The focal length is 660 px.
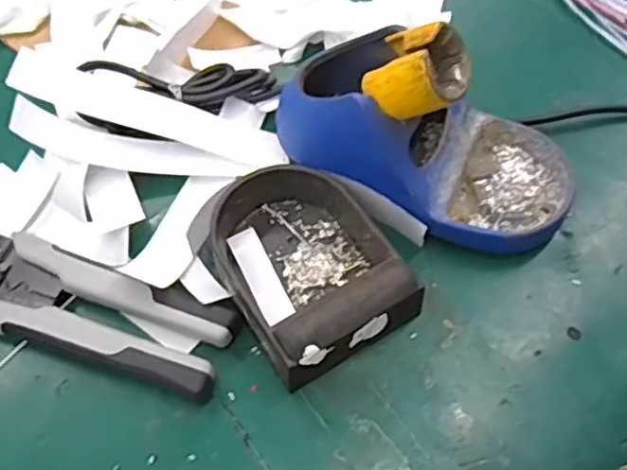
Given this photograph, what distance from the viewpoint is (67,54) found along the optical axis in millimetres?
403

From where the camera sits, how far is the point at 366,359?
1.045 feet

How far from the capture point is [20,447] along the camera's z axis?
11.82 inches

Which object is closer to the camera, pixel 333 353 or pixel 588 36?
pixel 333 353

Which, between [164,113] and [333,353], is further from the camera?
[164,113]

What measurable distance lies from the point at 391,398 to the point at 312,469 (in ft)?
0.161

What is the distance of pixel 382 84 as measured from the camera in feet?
1.000

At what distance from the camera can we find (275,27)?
1.373ft

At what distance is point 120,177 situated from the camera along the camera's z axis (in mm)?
359

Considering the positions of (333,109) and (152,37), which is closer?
(333,109)

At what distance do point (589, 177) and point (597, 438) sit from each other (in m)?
0.142

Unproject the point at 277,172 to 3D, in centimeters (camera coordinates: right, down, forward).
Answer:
(-1.8, -3.2, 34.2)

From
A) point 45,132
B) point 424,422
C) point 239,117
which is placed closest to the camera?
point 424,422

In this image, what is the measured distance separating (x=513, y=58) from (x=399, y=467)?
262 mm

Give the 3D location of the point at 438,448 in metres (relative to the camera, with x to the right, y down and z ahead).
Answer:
(0.056, 0.097, 0.296)

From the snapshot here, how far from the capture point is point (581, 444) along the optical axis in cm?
29.7

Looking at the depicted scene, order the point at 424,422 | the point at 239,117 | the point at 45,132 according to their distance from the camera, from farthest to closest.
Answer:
the point at 239,117, the point at 45,132, the point at 424,422

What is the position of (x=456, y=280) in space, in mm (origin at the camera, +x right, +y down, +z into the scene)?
(73, 24, 339)

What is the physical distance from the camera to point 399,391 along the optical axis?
0.309 meters

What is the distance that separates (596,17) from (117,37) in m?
0.299

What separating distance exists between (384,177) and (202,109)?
0.121 m

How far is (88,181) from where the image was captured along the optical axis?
0.354 metres

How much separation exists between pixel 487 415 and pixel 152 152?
0.727ft
